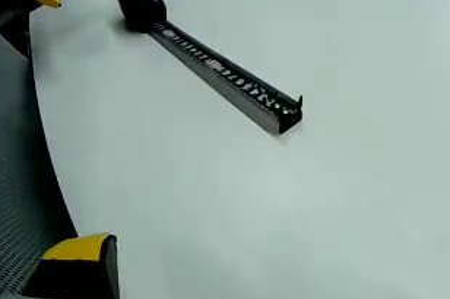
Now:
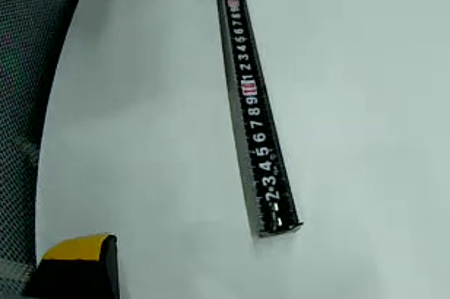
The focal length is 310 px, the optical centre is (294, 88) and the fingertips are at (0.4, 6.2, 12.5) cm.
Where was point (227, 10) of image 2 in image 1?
[167, 39]
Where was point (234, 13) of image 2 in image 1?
[173, 37]
